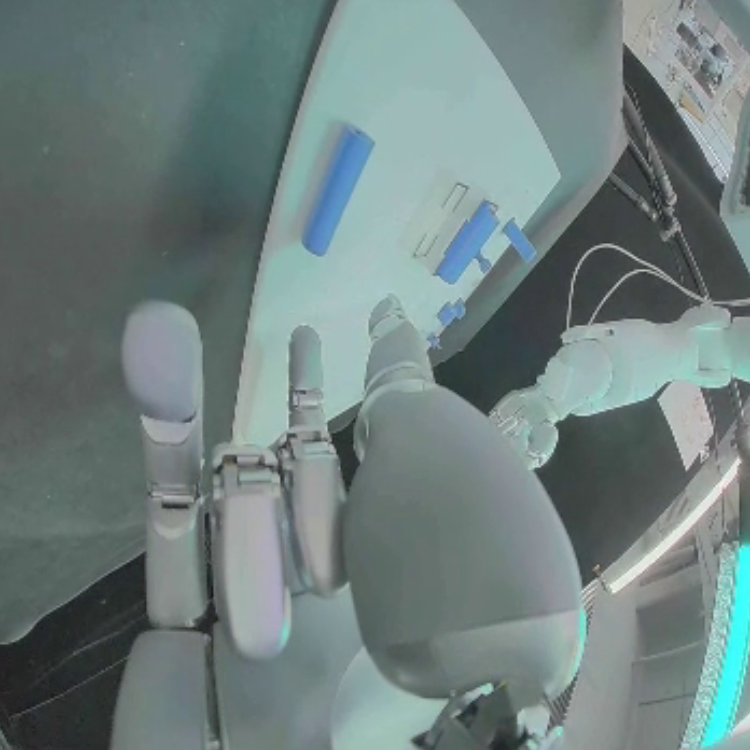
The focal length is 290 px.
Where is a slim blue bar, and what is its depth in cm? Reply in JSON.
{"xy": [337, 190], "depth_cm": 10.9}
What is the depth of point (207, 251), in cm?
11.1
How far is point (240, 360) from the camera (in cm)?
18.9
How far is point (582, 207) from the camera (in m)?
0.538
